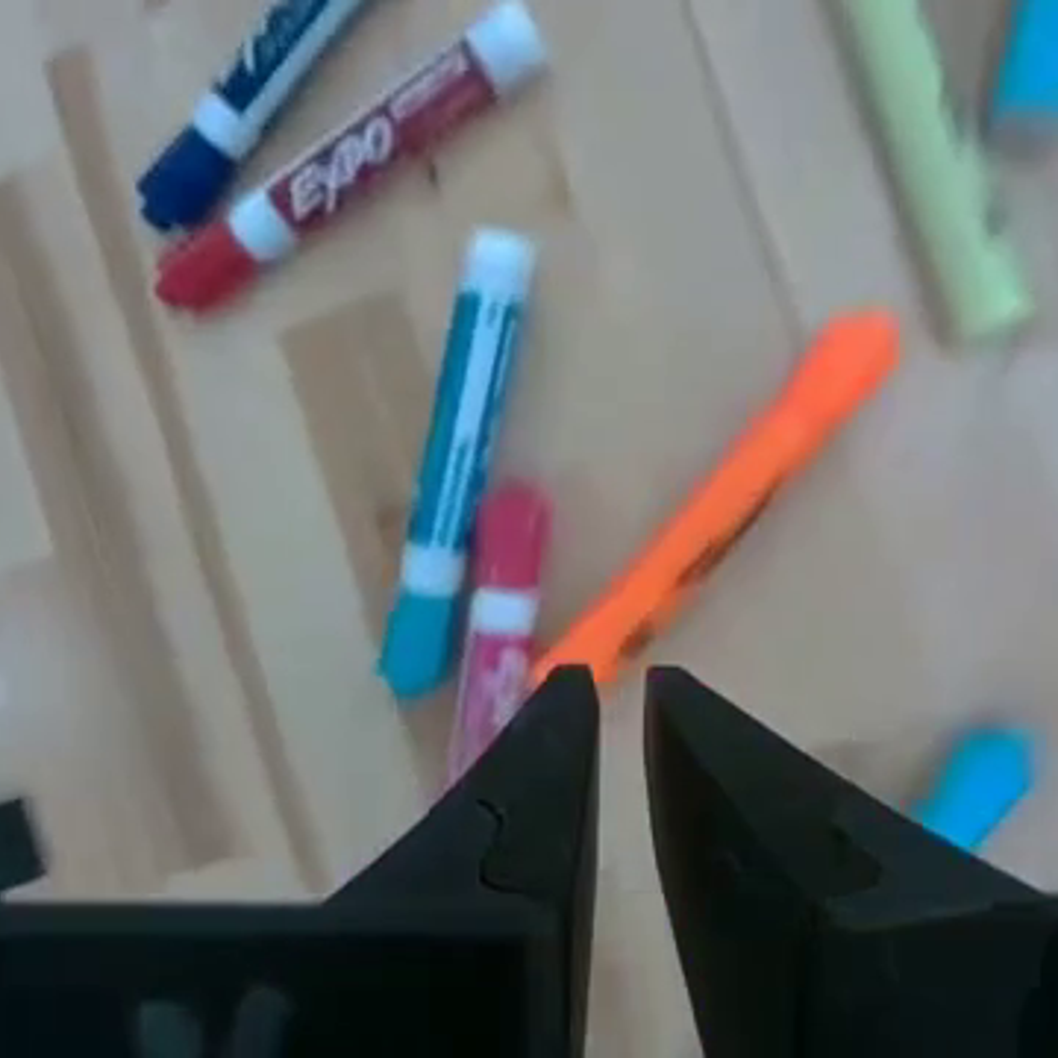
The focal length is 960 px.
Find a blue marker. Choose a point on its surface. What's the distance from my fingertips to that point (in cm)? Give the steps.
Where the fingertips would meet: pixel (619, 695), depth ≈ 10.9 cm
Blue marker: pixel (501, 260), depth ≈ 23.5 cm
Ahead = object depth - fingertip depth = 23.5 - 10.9 = 12.6 cm
Right of the fingertips ≈ -1.7 cm
Down from the fingertips ≈ -8.6 cm
Total distance = √(ahead² + right² + down²) = √(12.6² + (-1.7)² + (-8.6)²) = 15.3 cm
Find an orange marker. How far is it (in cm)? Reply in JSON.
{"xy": [847, 365], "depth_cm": 22.3}
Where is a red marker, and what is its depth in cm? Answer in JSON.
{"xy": [474, 74], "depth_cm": 23.7}
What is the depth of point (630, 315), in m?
0.25
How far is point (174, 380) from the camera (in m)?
0.27
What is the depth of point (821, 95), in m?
0.23
